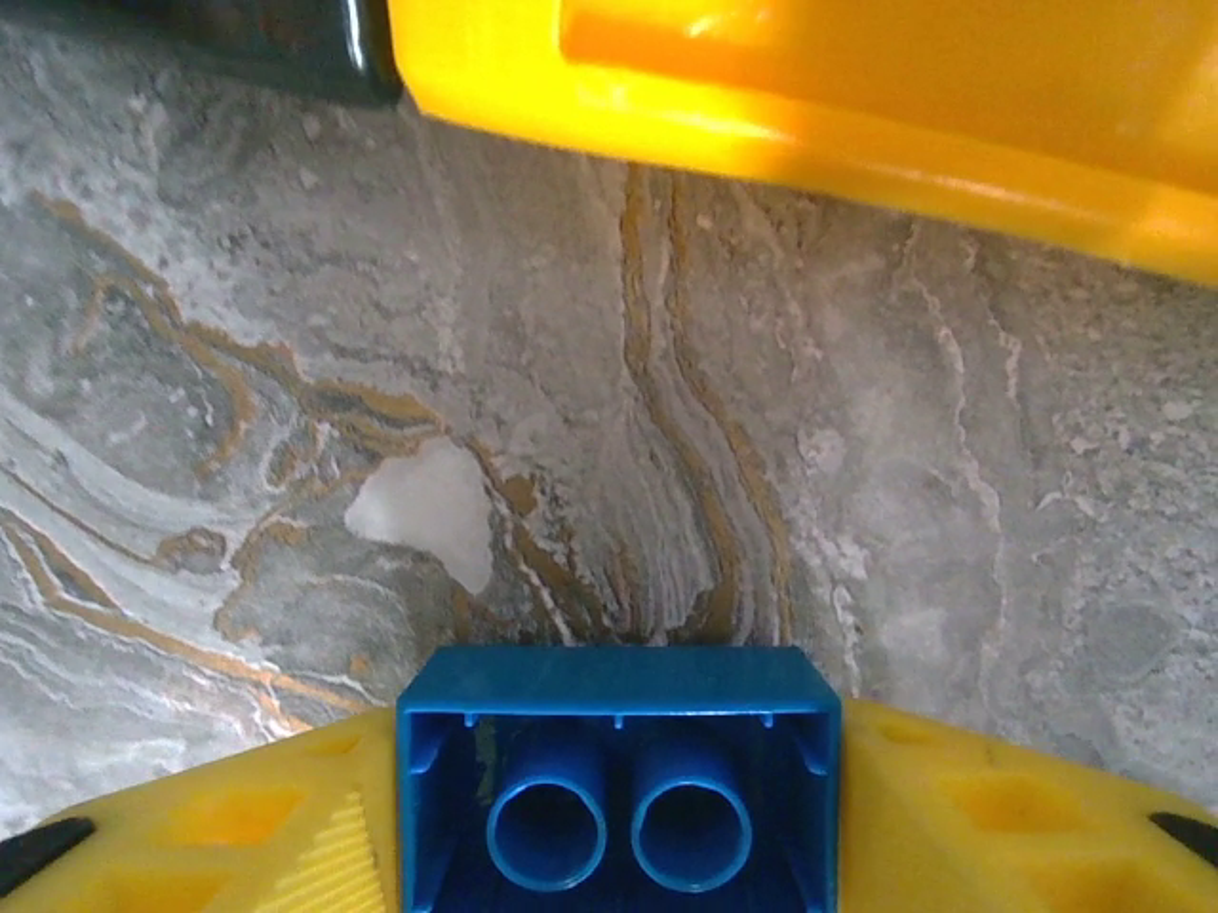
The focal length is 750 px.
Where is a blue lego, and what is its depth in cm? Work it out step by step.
Pixel: (577, 778)
Endpoints: (398, 779), (838, 779)
Span in the image = 838 - 398 = 440 px
True span ~ 4.7 cm
Depth = focal length * true span / span in the image = 750 * 4.7 / 440 = 8.0 cm
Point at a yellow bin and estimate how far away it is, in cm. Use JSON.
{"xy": [1034, 118], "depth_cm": 6.2}
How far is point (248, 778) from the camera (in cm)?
7.1
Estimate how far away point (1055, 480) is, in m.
0.100
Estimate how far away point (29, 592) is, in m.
0.103
